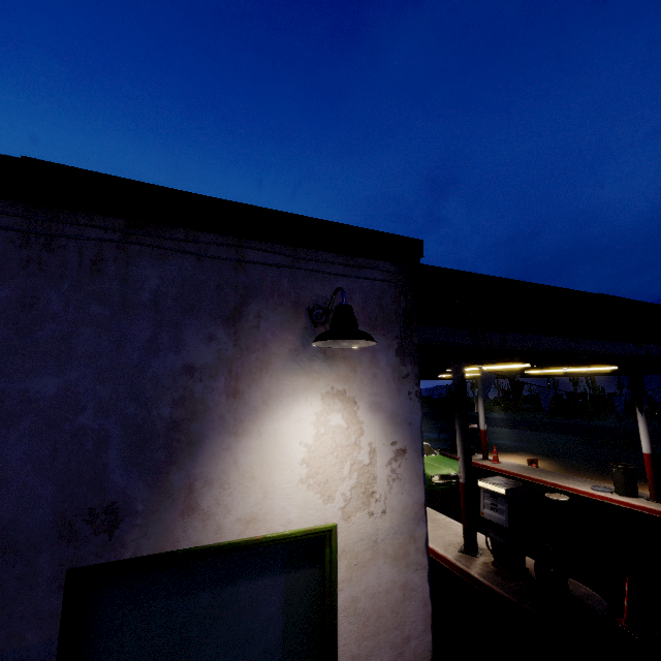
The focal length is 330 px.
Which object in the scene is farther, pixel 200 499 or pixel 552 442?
pixel 552 442

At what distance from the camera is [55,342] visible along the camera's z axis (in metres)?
2.11

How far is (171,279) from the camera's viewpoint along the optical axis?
2.44m

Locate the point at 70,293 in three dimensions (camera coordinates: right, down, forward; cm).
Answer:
(-172, -24, 218)

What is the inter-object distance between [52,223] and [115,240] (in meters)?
0.37

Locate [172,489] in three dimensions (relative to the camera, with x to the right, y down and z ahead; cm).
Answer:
(-106, 107, 223)

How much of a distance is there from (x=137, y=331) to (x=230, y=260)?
0.85 meters

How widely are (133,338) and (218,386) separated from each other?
2.17 feet

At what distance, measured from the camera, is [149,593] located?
2.14 metres

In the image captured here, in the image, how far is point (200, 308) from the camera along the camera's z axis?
248 centimetres

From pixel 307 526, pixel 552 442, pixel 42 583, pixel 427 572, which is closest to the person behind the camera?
pixel 42 583

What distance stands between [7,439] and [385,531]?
2718mm

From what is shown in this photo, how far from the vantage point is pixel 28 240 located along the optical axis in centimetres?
214

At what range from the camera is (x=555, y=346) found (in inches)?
157

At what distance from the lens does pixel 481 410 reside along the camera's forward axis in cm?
1586

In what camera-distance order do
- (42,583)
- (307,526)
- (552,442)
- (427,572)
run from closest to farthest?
(42,583) < (307,526) < (427,572) < (552,442)

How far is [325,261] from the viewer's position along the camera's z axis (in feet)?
9.63

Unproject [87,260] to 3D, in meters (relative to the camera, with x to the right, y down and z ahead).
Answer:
(-1.65, -0.47, 2.25)

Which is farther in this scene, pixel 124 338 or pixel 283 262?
pixel 283 262

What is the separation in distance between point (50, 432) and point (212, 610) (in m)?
1.60

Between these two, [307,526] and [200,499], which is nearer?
[200,499]

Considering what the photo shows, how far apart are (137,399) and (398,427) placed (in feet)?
6.87

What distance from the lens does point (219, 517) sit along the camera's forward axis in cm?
231
